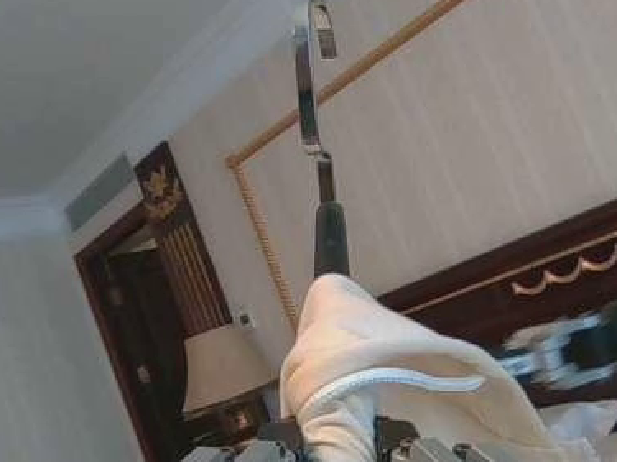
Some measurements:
Tell me if the spot at x=160, y=416 is beyond 2 m from the camera. Reply YES or NO. YES
What's the range from the camera to the spot at x=408, y=209? Round it. Reply in plain English. Approximately 2.3 m.
I'd like the distance from the camera to the spot at x=163, y=444. Round it. Reply in plain English. Maybe 3.6 m.
What's the camera depth reading for the spot at x=486, y=130? Round it. Reply in plain English. It's 2.1 m away.
whats closer to the camera the spot at x=18, y=163 or the spot at x=125, y=12
Reply in plain English. The spot at x=125, y=12 sits closer.
Say the depth of the spot at x=134, y=374. Round it. Reply in plain English. 3.7 m, roughly.
how far is the spot at x=486, y=130 from the spot at x=134, y=374 in real life
Round it. Reply in plain English. Best guess: 2.5 m.
what's the real distance the spot at x=125, y=12 to the spot at x=408, y=209
Round it. Reply in plain English. Just about 1.3 m.
